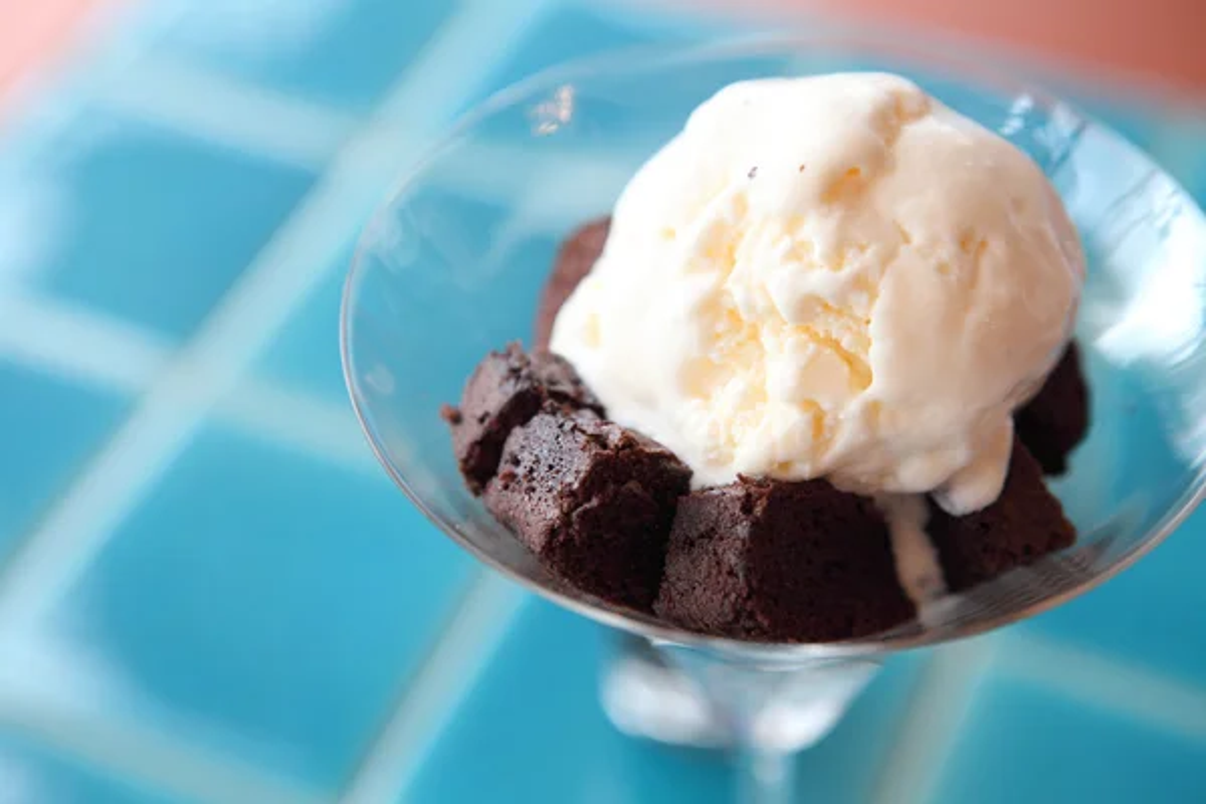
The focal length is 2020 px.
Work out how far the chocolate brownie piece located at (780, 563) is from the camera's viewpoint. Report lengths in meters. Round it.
0.24 m
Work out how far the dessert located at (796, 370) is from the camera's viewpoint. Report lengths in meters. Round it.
0.24 m
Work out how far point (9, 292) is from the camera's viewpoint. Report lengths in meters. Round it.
0.34 m
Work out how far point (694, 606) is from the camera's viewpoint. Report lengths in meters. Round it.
0.24 m
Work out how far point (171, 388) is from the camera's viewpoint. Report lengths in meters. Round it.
0.33 m
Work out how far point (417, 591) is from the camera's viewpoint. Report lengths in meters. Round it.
0.31 m
